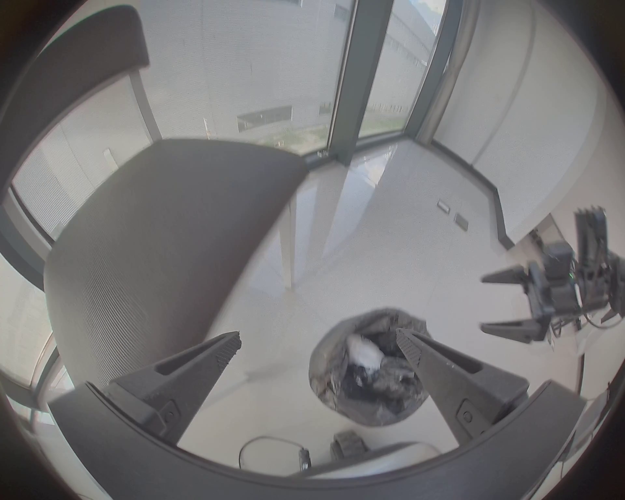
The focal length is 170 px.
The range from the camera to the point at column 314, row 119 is 0.776 m.
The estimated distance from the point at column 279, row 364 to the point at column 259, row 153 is 0.520 m.
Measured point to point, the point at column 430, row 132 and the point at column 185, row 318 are 2.523 m apart.
